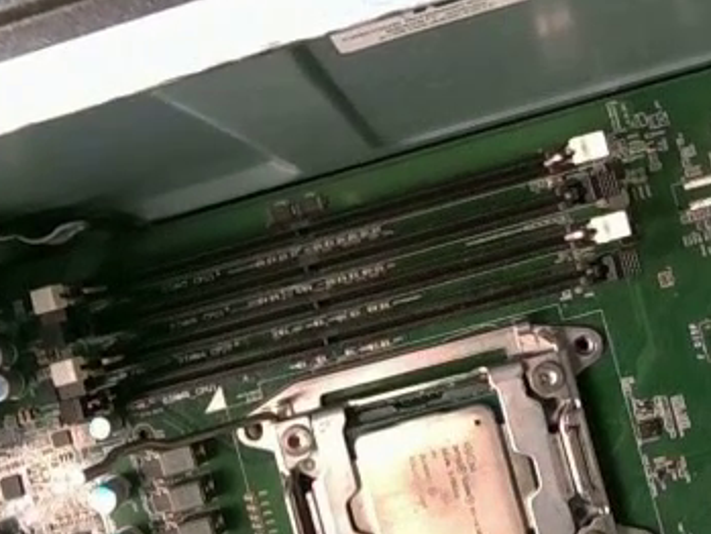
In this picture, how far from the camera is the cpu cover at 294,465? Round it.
9 in

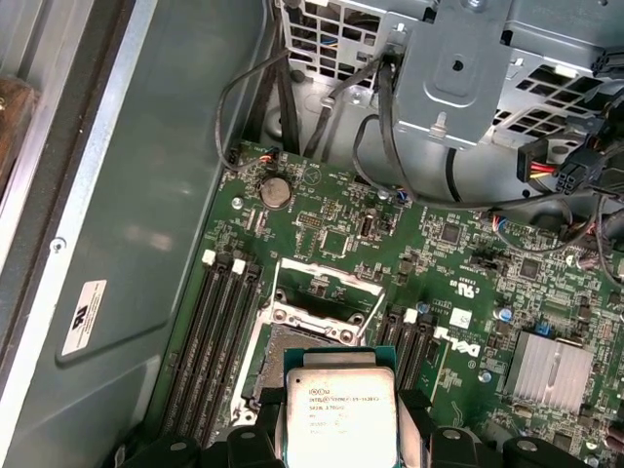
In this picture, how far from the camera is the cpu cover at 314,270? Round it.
10 in

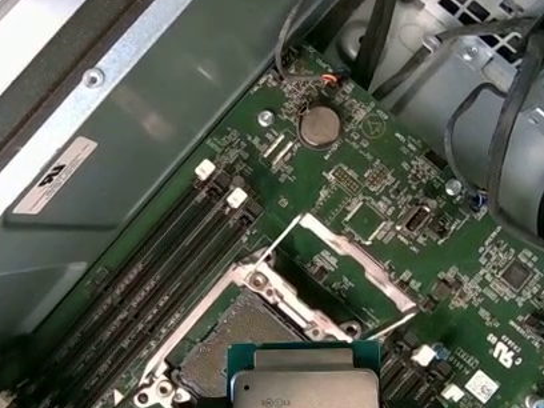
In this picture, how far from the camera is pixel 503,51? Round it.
11 in

